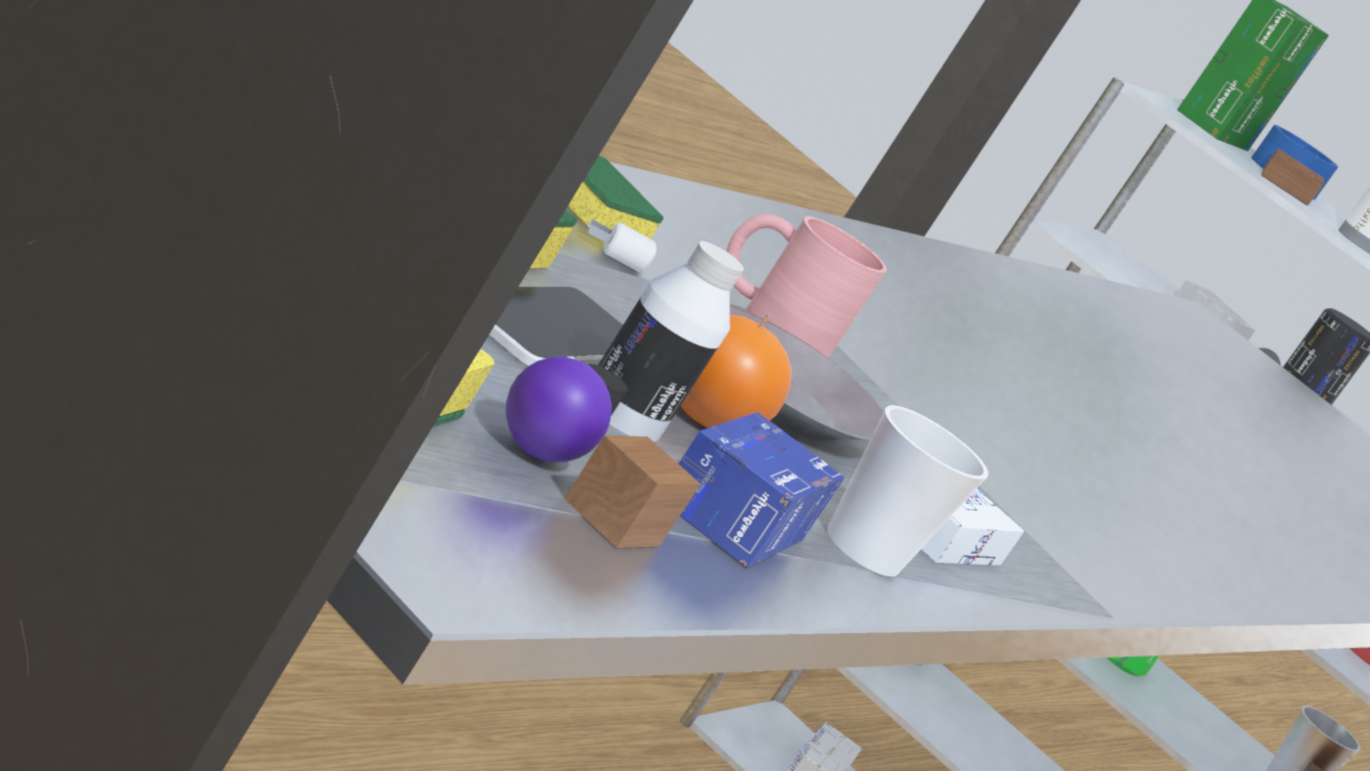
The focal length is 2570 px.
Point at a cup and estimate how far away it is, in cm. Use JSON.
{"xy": [903, 490], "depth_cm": 150.0}
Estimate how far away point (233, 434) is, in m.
1.047
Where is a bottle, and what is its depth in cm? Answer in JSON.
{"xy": [670, 340], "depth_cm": 147.3}
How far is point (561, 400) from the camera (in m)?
1.349
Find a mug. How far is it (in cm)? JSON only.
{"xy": [810, 279], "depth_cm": 177.7}
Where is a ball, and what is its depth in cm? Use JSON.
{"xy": [558, 409], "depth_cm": 134.9}
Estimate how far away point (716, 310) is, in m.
1.477
